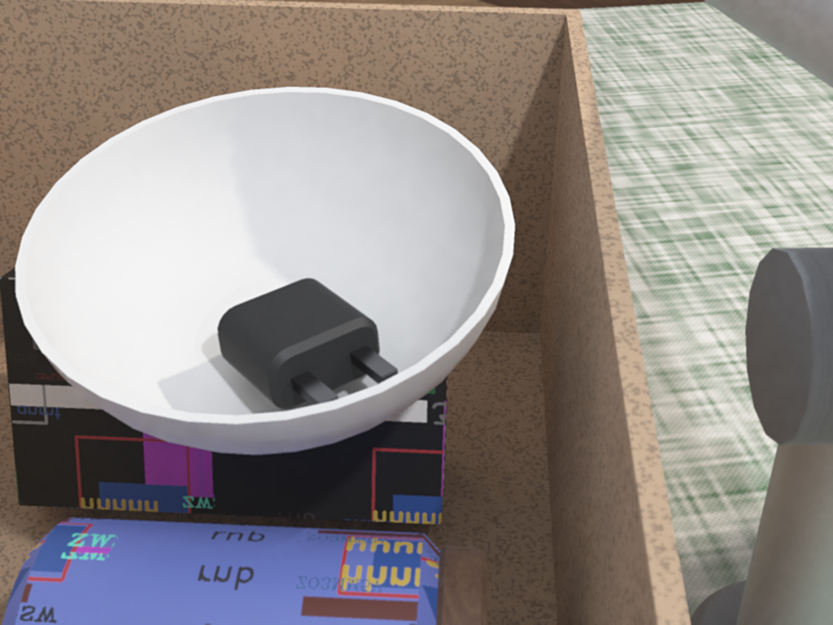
The plug near (301, 344) sits 371 millimeters from the camera.
The point at (323, 240) sits 445 millimeters from the camera.
The bowl near (250, 230) sits 446 millimeters from the camera.
The point at (419, 433) sits 454 millimeters from the camera.
The point at (646, 258) sits 673 millimeters from the camera.
The point at (225, 97) sits 435 millimeters from the camera.
The point at (81, 41) is at a depth of 530 millimeters.
The distance between the lens and the point at (350, 287) is 432 millimeters.
